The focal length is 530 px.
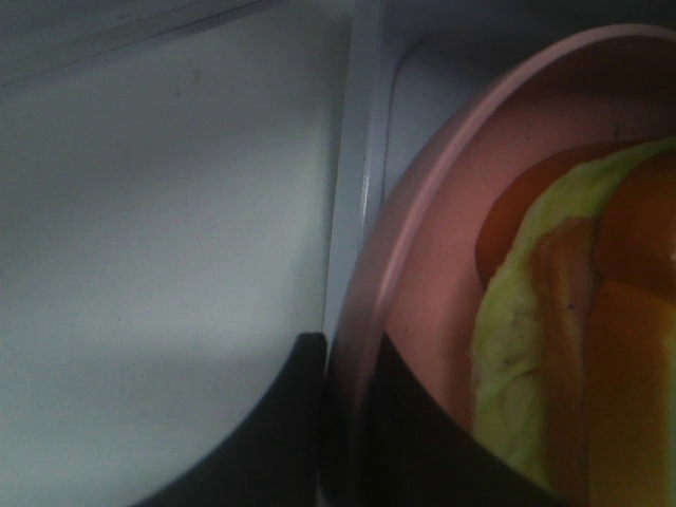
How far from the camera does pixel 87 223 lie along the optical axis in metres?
0.21

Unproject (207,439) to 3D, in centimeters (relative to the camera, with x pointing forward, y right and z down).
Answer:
(22.1, -5.4, 8.6)

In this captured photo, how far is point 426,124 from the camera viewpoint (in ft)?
0.72

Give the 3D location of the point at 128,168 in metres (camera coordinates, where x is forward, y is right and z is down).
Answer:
(0.216, -0.085, -0.026)

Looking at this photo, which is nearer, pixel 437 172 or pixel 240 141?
pixel 437 172

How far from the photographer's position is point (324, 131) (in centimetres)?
24.9

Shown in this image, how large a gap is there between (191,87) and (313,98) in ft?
0.18

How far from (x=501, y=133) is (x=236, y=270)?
5.15 inches

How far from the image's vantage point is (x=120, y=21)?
215mm

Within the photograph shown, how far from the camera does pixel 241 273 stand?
0.23 metres

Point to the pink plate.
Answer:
(423, 243)

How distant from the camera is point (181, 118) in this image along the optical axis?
22.5cm

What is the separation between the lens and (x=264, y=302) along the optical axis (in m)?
0.23

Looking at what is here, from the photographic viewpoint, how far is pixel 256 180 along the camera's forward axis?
23.6cm

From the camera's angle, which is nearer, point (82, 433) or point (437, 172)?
point (437, 172)

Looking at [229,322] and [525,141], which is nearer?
[525,141]

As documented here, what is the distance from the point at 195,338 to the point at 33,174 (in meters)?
0.09
